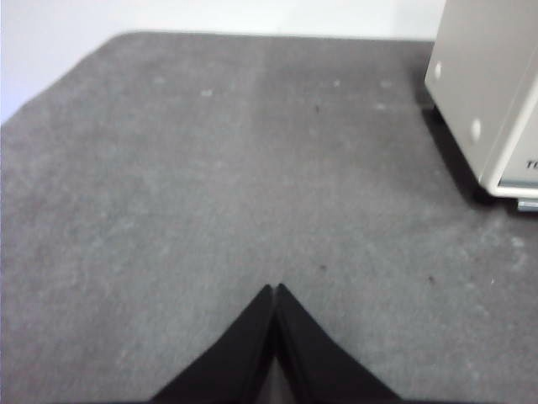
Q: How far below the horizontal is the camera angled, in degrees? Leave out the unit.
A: 39
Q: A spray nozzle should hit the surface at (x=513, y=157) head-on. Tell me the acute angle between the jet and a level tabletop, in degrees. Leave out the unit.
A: 2
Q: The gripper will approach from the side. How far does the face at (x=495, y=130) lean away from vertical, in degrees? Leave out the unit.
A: 0
